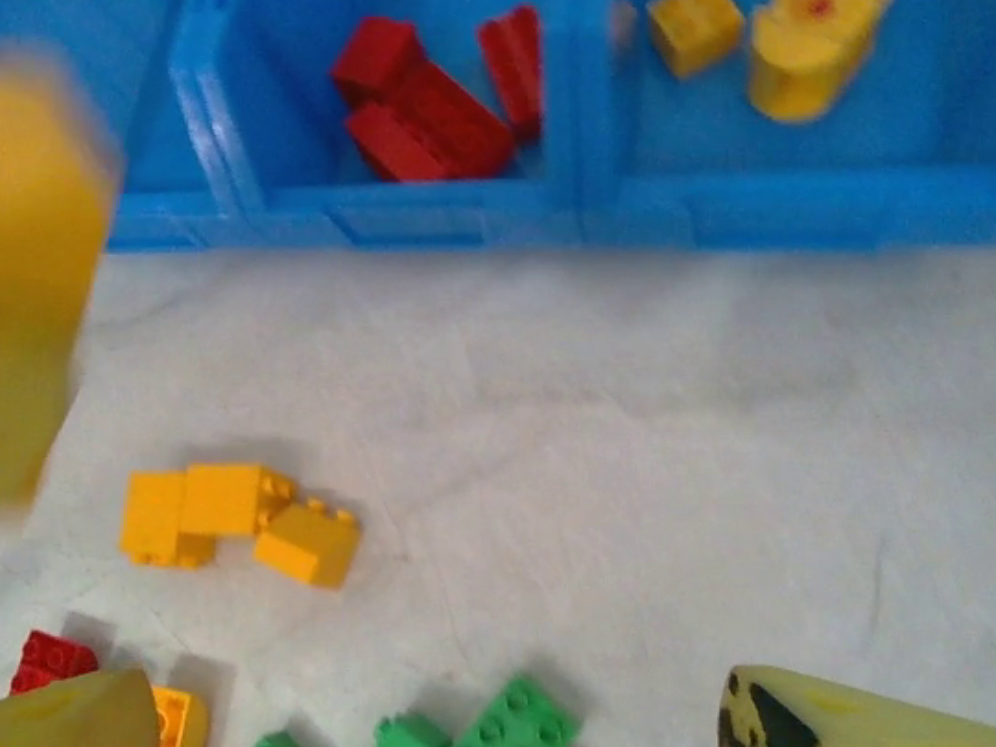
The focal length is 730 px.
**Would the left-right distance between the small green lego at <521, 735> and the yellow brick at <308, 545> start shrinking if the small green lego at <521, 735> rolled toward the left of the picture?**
yes

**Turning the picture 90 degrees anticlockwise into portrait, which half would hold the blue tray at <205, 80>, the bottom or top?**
bottom

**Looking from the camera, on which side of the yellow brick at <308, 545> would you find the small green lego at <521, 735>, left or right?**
right

